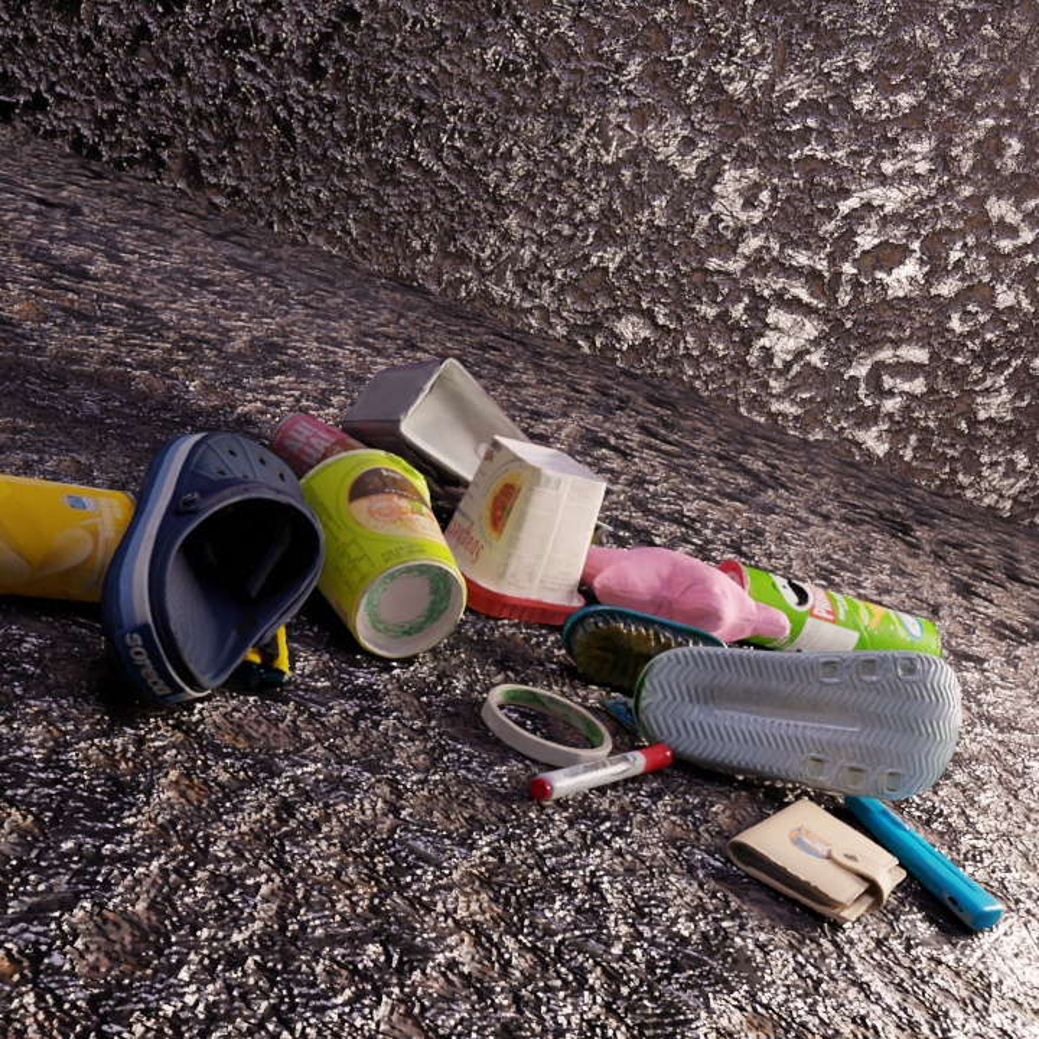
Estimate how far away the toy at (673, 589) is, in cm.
113.6
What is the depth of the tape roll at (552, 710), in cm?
85.3
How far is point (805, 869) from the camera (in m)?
0.796
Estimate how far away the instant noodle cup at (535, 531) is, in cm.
107.6
